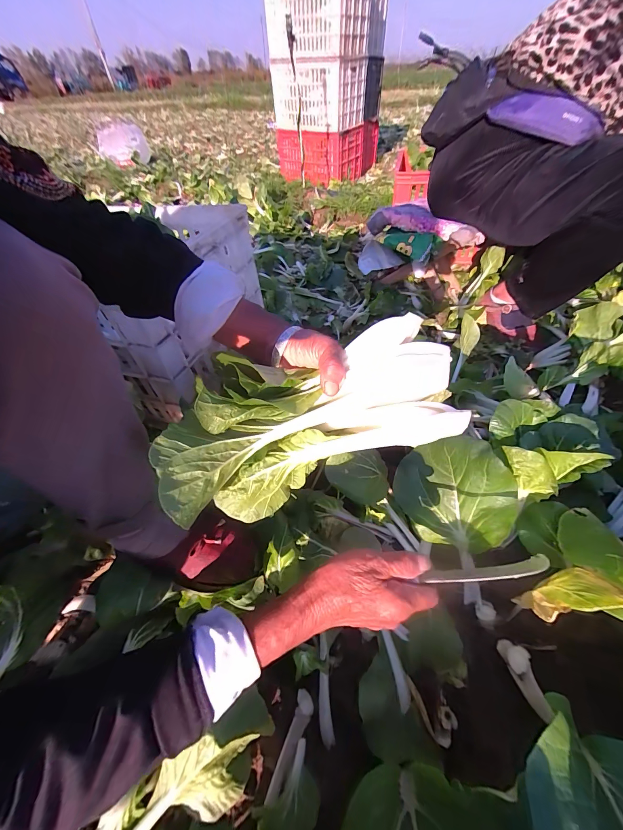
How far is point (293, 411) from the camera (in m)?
0.230
